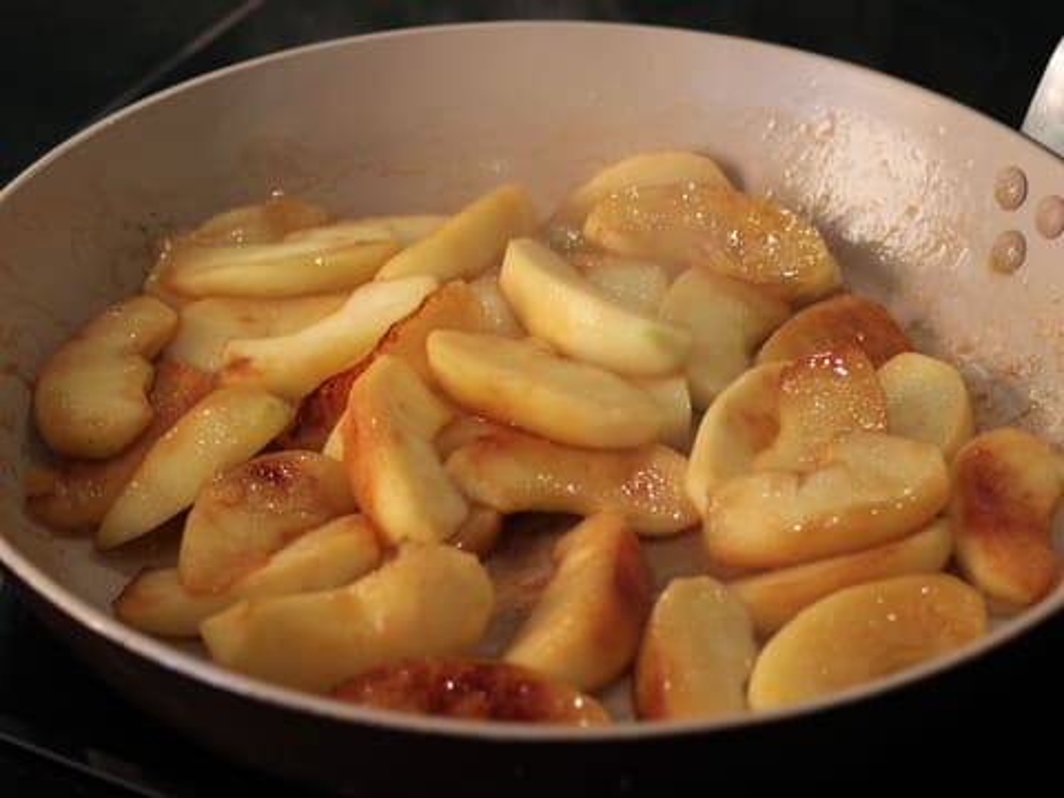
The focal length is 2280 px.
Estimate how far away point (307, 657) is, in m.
0.517
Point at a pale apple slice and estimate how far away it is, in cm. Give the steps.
Pixel: (357, 621)
Edges: (211, 657), (493, 590)
Apparent size = √((493 - 211)² + (657 - 590)²) = 290 px
Actual size ≈ 6.6 cm
Distance from the camera = focal length × actual size / apparent size = 2280 × 6.6 / 290 = 51.9 cm
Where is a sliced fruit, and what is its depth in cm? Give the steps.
Pixel: (865, 637)
Edges: (750, 679), (978, 595)
Apparent size = √((978 - 750)² + (679 - 595)²) = 243 px
Actual size ≈ 5.6 cm
Distance from the camera = focal length × actual size / apparent size = 2280 × 5.6 / 243 = 52.5 cm
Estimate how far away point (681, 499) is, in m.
0.589
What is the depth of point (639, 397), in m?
0.601
